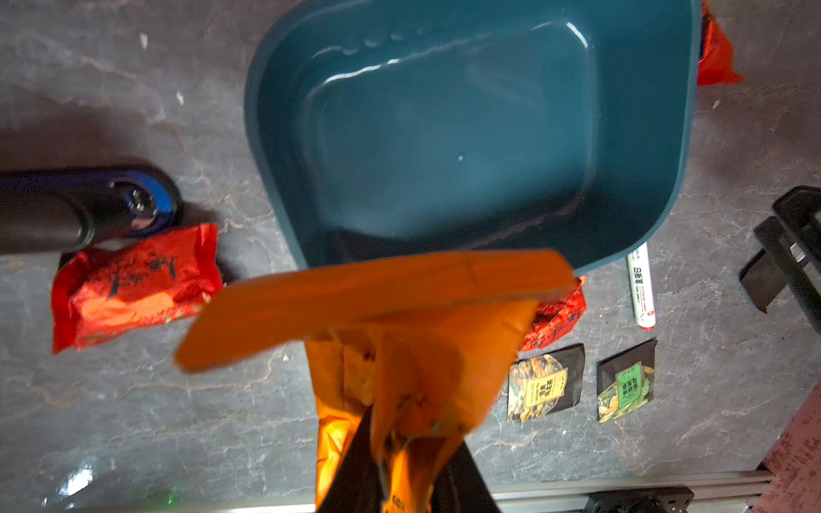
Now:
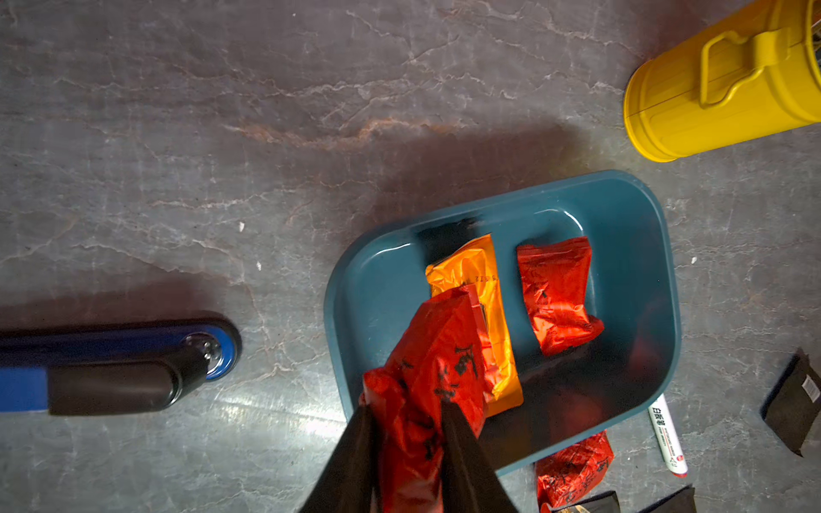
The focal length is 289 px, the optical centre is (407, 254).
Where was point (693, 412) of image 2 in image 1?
[673, 273]
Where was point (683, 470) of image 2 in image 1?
[651, 323]
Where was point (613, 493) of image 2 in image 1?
[581, 345]
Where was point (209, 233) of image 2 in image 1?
[101, 49]
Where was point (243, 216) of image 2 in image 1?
[142, 25]
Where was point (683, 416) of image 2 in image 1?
[662, 277]
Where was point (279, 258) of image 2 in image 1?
[204, 88]
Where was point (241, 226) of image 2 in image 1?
[144, 40]
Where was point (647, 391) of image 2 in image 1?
[632, 238]
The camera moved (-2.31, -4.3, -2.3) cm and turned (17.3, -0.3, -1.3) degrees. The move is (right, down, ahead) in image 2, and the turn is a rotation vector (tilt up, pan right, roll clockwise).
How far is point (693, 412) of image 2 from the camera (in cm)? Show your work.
Same point in image 1: (673, 273)
Lens distortion: small, but non-square pixels can throw off triangulation
Estimated depth ≈ 30.6 cm
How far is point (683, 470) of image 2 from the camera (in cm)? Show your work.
Same point in image 1: (651, 323)
Lens distortion: small, but non-square pixels can throw off triangulation
Estimated depth ≈ 28.5 cm
